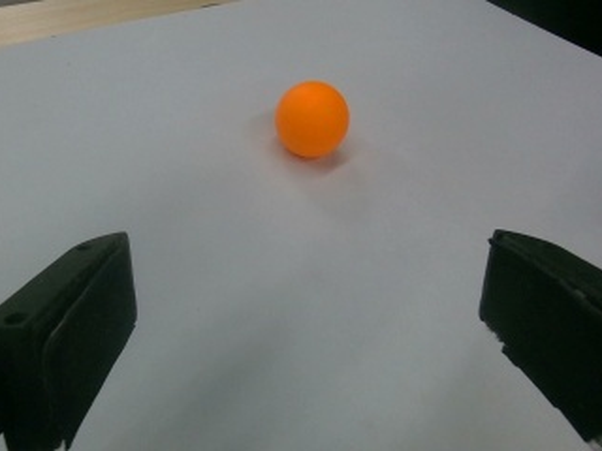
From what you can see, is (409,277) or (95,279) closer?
(95,279)

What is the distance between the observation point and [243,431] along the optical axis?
5.41 inches

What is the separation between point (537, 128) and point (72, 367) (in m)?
0.320

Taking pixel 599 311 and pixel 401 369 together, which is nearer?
pixel 599 311

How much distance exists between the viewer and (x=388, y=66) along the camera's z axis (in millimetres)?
314

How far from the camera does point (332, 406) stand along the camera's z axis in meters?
0.149

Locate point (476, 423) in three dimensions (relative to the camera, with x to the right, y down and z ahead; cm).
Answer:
(6.5, 7.4, 15.6)

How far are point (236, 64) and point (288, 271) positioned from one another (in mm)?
167

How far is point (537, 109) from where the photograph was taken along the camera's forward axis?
313 mm

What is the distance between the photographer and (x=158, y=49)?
0.271 m

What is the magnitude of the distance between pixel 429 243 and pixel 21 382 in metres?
0.184

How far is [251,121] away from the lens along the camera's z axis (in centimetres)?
24.3

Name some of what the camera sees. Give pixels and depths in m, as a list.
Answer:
- ball (313, 119): 0.207 m

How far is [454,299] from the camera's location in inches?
7.47

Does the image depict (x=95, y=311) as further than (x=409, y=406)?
No

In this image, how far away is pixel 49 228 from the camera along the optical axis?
6.72 inches

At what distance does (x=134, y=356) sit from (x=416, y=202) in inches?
6.27

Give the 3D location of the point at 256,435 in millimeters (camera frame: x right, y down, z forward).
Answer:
(-15, 71, 138)
